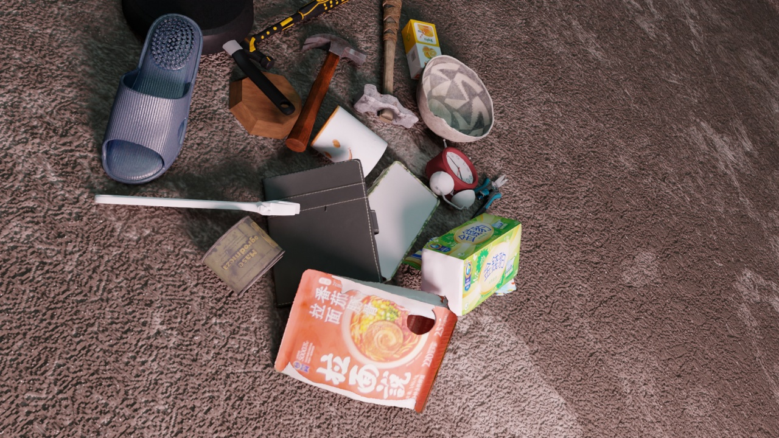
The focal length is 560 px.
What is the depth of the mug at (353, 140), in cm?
93.9
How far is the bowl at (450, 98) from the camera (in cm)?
108.1
